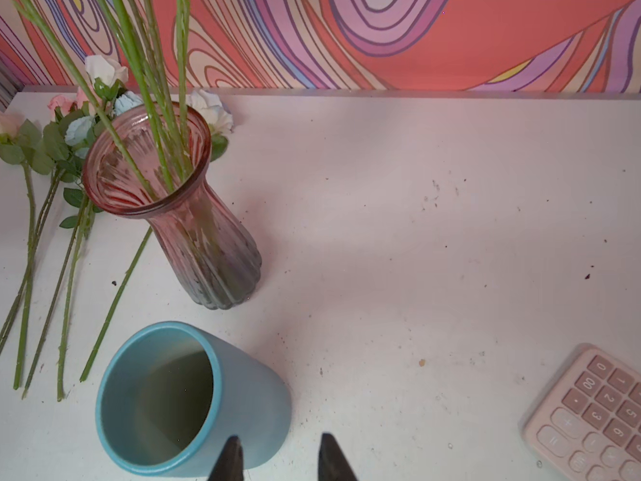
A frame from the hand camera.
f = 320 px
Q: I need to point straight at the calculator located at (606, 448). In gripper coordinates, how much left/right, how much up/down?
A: Right by 292 mm, down by 175 mm.
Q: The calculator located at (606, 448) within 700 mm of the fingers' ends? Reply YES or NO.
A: YES.
